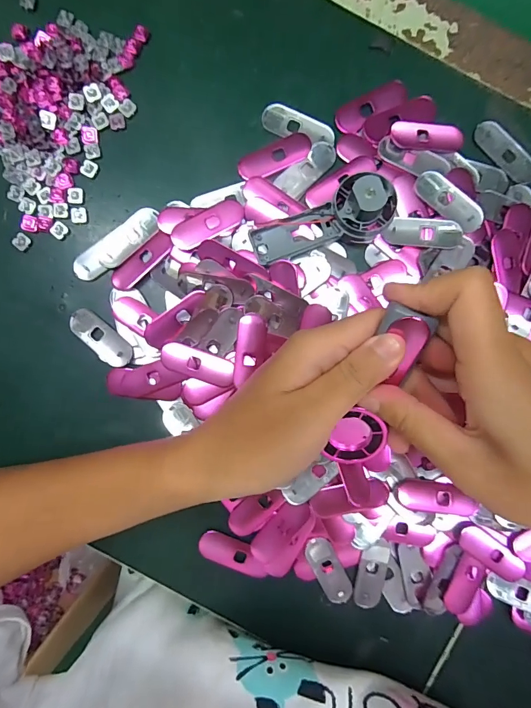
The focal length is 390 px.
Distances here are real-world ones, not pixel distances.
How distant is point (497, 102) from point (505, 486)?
0.831ft

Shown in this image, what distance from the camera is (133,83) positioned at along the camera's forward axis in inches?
10.29

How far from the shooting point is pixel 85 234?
26.0 cm

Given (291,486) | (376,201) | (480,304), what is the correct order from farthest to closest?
(291,486) → (376,201) → (480,304)

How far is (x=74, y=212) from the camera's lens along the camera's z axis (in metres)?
0.261

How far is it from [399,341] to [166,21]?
26.6cm

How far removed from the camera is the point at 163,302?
10.21 inches

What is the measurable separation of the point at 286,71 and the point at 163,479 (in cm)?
26.7

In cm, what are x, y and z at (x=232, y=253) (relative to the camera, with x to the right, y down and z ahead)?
(-2.1, -6.4, 25.2)

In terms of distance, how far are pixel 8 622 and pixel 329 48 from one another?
41.9 cm

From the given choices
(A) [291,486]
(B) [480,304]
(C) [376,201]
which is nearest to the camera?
(B) [480,304]

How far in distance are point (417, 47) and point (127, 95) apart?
199mm

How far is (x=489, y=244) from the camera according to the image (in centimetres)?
25.5

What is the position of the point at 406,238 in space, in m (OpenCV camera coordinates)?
(0.092, -0.076, 0.256)

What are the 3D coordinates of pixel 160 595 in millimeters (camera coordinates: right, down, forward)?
(-74, 170, 275)

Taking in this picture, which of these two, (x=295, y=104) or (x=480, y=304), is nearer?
(x=480, y=304)

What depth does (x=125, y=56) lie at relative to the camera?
0.260m

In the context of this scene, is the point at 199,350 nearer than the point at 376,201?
No

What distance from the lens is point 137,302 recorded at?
261 mm

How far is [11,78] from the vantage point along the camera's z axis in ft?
0.843

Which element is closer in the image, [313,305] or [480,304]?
[480,304]

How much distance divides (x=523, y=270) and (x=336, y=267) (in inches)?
4.80

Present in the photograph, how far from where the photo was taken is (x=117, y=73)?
260mm
